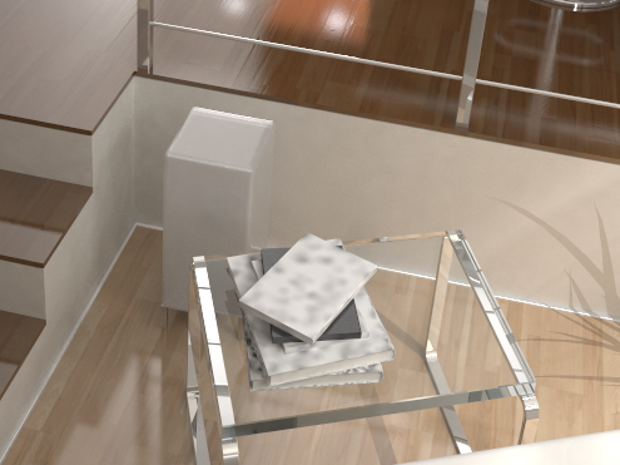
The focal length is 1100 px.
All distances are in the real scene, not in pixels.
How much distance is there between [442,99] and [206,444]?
899mm

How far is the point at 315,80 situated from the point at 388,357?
0.83 metres

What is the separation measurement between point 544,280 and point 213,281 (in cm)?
92

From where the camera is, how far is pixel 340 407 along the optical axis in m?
1.94

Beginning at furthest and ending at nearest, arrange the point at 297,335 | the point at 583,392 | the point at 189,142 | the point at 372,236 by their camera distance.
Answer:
1. the point at 372,236
2. the point at 583,392
3. the point at 189,142
4. the point at 297,335

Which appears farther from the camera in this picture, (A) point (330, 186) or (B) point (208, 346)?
(A) point (330, 186)

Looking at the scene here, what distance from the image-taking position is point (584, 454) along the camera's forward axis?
1.67 m

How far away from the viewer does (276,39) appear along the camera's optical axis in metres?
2.72

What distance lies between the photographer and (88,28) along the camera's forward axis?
2.70 metres

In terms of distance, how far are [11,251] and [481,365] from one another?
97 centimetres

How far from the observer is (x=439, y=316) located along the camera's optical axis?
2.11 metres

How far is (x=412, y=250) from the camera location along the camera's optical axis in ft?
7.35

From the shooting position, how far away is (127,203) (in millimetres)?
2762

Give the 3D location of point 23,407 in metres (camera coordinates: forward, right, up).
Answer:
(2.38, -0.57, -0.34)

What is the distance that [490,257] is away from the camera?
268cm

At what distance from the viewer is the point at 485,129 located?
2.48 metres

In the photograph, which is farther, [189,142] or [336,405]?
[189,142]

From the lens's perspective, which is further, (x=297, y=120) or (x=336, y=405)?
(x=297, y=120)

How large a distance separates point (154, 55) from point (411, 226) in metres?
0.74

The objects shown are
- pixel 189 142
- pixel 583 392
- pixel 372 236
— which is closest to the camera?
pixel 189 142

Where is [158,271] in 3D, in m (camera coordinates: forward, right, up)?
(2.74, -0.36, -0.09)

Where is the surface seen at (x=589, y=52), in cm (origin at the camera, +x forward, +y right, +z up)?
(278, 72, 45)

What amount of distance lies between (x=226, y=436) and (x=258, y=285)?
25cm
